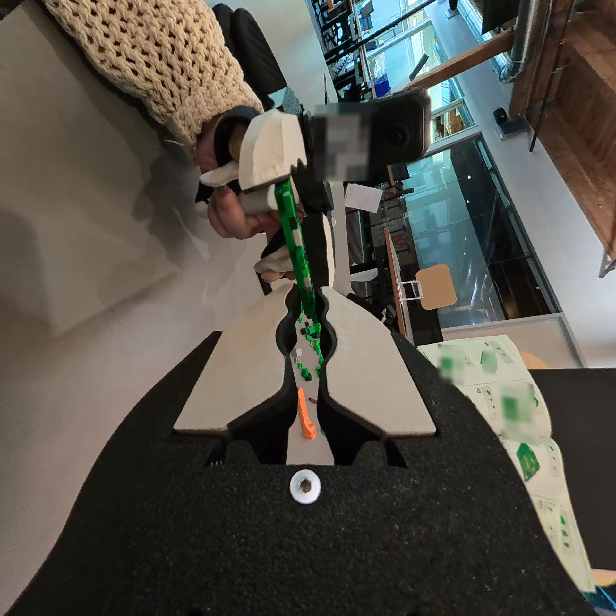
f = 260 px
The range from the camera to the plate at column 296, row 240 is 112 millimetres.
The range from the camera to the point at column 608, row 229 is 3262 millimetres.
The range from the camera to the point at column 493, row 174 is 4391 millimetres.
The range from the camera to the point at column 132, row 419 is 65 millimetres.
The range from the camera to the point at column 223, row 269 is 273 millimetres.
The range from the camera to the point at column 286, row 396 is 71 millimetres.
